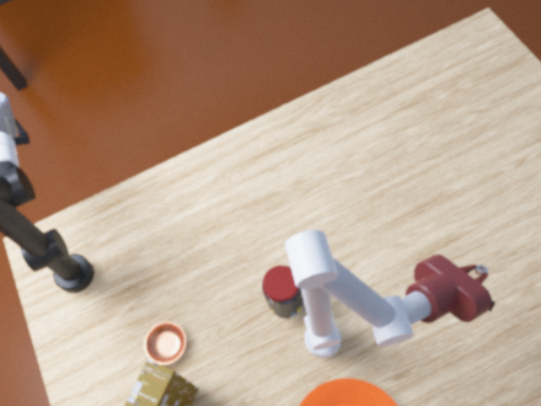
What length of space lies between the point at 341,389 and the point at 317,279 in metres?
0.474

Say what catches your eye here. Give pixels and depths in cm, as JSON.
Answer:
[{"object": "bowl", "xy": [165, 342], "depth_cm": 120.6}]

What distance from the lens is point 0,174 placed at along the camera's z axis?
3.369 feet

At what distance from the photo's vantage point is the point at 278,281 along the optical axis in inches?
43.80

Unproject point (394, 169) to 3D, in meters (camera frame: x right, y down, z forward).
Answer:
(0.295, -0.079, 1.351)

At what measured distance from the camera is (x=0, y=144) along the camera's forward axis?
1.118 m

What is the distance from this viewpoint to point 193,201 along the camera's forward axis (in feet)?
4.495

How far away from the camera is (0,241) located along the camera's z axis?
7.371 feet

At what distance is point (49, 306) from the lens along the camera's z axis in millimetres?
1279

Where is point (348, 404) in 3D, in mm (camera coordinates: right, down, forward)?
(159, 409, 1108)

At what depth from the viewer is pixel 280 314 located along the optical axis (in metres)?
1.176

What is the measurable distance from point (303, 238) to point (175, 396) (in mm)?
484

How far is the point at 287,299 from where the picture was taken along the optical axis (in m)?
1.097

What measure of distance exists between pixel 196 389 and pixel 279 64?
171.2 cm
